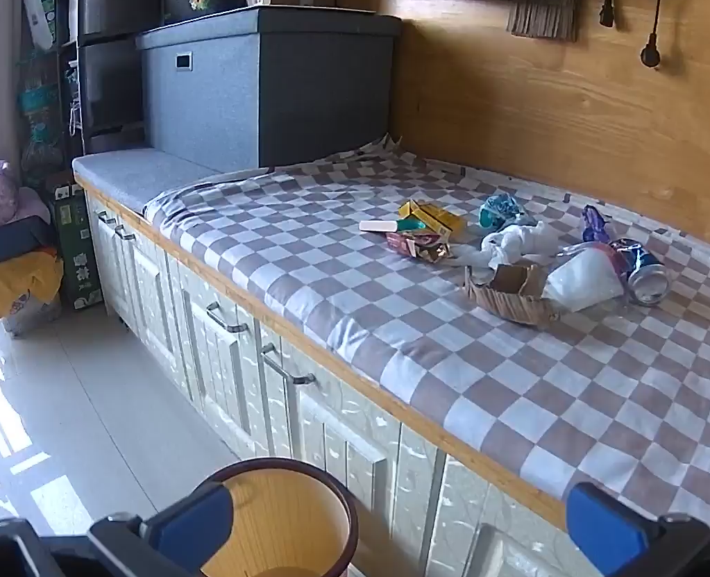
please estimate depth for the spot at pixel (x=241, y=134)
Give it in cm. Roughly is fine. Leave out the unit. 103
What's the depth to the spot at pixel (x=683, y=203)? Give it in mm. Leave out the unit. 743
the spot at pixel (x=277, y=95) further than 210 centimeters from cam no
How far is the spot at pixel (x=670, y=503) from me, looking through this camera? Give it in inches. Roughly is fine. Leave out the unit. 12
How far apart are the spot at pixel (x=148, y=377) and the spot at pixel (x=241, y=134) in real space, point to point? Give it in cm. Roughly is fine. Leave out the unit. 71
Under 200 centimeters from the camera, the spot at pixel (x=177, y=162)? yes
